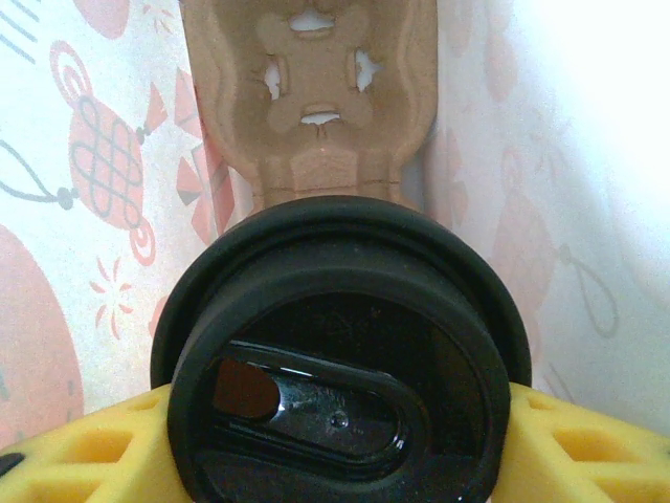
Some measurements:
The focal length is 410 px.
Q1. Give me the depth of the spot at pixel (5, 149).
A: 88 millimeters
B: 57 millimeters
A1. A

Q2. What distance is the spot at pixel (309, 272) from the camera at?
A: 199 millimeters
B: 331 millimeters
C: 71 millimeters
D: 119 millimeters
A2. C

Q3. Which is more close to camera, the spot at pixel (318, 87) or the spot at pixel (63, 100)?
A: the spot at pixel (318, 87)
B: the spot at pixel (63, 100)
A3. B

Q4. What's the difference between how far the spot at pixel (233, 112) is and how far the spot at pixel (160, 91) is from the camera?
A: 45 millimeters
B: 66 millimeters
A4. A

Q5. what depth is the spot at pixel (475, 272) at
A: 40 millimeters
B: 86 millimeters
A5. B

Q6. What's the straight distance from the spot at pixel (63, 100) over to the spot at pixel (318, 87)?
A: 254 millimeters
B: 144 millimeters
C: 46 millimeters
D: 81 millimeters
A6. B

